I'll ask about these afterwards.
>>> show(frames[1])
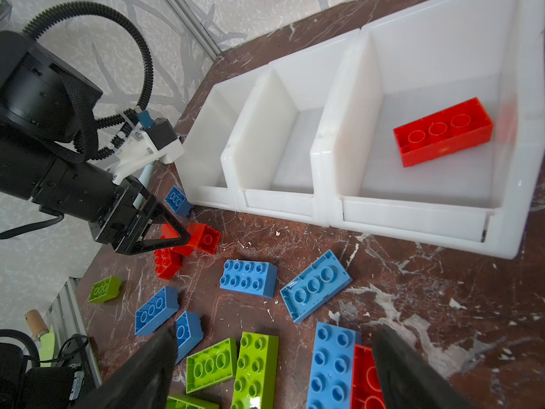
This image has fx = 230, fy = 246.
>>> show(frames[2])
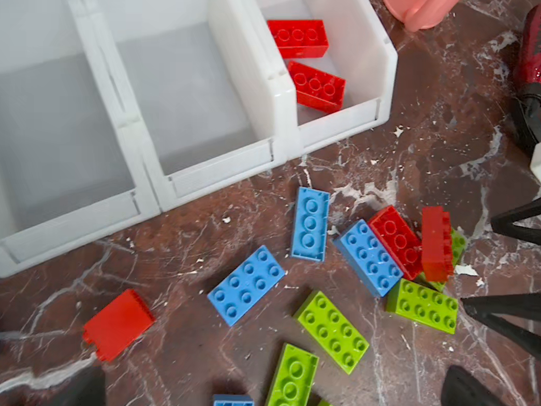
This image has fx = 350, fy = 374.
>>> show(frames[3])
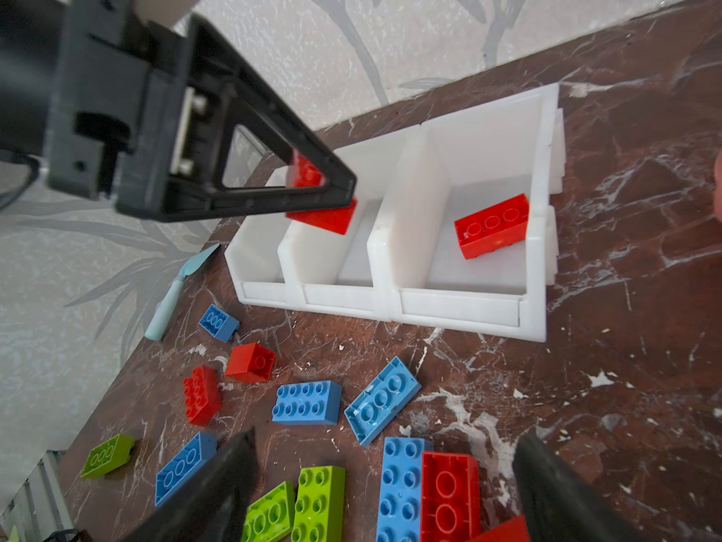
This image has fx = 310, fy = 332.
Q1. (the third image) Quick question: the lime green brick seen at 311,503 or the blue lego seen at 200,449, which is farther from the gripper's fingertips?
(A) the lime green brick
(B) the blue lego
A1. B

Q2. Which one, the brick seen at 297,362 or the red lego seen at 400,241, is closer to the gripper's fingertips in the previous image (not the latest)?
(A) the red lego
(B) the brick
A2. B

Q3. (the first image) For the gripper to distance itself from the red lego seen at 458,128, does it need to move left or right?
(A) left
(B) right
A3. A

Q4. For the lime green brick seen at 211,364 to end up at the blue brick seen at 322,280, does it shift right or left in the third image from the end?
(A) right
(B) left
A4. A

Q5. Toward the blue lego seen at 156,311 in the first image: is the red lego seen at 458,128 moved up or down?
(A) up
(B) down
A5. B

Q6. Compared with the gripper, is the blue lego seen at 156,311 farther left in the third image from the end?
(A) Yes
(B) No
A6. A

